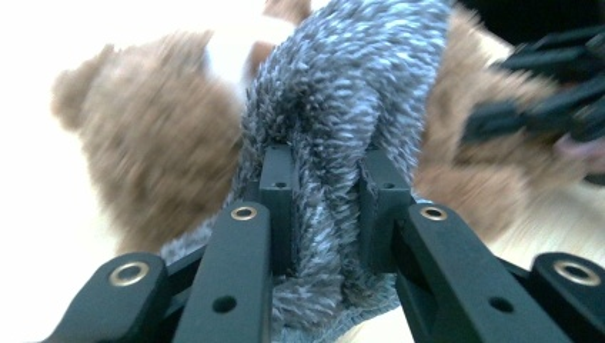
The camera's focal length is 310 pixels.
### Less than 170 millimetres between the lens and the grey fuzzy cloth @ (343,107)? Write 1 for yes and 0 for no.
1

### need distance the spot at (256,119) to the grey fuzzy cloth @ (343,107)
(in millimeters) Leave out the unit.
31

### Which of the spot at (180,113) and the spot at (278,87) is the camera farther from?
spot at (180,113)

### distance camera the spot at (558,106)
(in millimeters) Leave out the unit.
185

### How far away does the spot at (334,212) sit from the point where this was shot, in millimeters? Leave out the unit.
93

